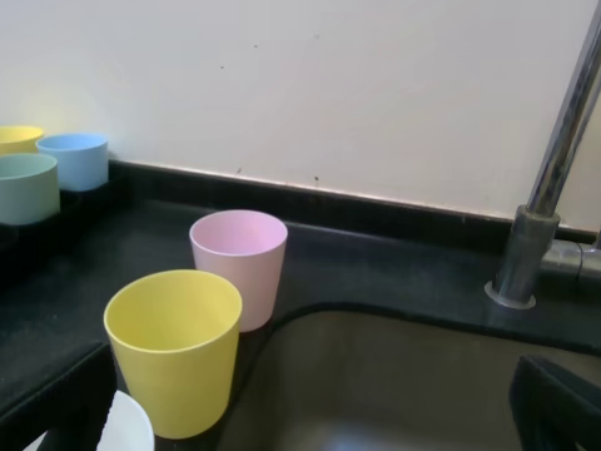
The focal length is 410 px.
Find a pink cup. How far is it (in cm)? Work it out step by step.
Pixel: (237, 236)
Endpoints: (196, 262), (280, 276)
Size in the image = √((280 − 196)² + (276 − 262)²) = 85 px
True size ≈ 6.6 cm
Distance from the camera = focal length × true size / size in the image = 410 × 6.6 / 85 = 31.8 cm
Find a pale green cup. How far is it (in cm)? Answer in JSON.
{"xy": [11, 179], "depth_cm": 37.1}
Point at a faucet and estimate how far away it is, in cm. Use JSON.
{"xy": [535, 252], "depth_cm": 37.6}
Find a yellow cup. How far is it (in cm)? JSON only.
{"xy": [173, 313], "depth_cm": 27.2}
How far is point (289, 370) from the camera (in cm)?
36.1
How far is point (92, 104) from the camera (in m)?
0.526
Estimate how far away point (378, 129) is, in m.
0.476
